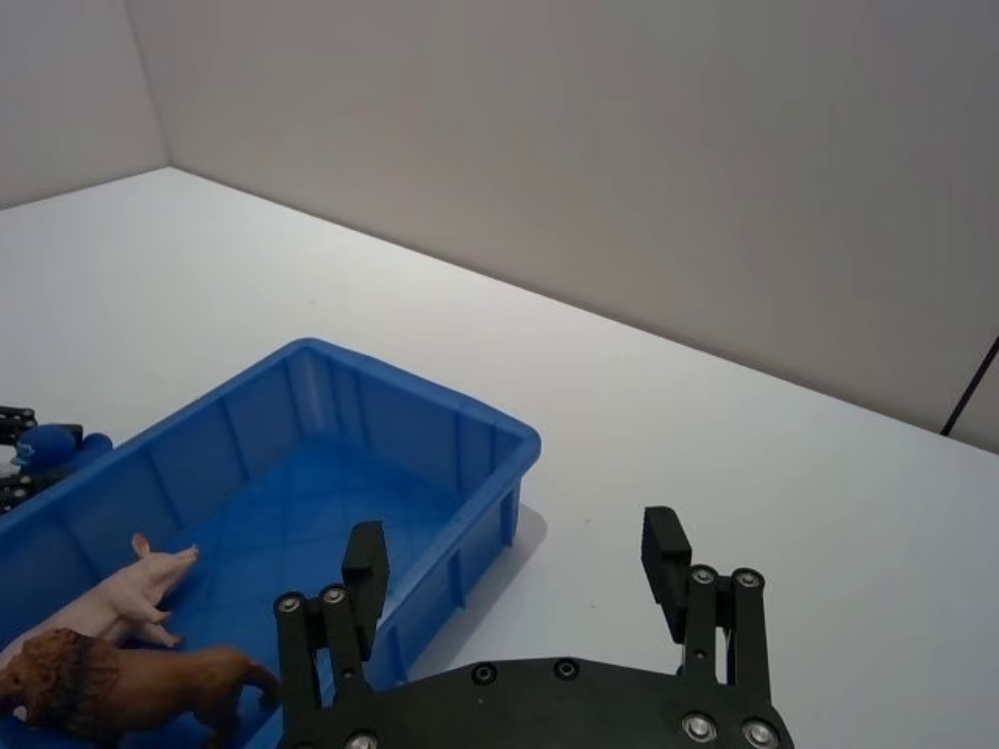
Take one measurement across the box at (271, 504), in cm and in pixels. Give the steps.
Physical size ≈ 22.6 cm
Opposite edges: (61, 481), (515, 532)
Size in pixels = √((515 − 61)² + (532 − 481)²) = 457 px
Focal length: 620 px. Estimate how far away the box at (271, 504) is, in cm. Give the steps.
Distance = focal length × physical size ÷ size in pixels = 620 × 22.6 ÷ 457 = 30.7 cm
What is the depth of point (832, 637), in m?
0.311
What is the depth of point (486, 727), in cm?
10.3
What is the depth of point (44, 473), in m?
0.348
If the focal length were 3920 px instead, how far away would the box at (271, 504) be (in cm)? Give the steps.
Distance = focal length × physical size ÷ size in pixels = 3920 × 22.6 ÷ 457 = 193.9 cm
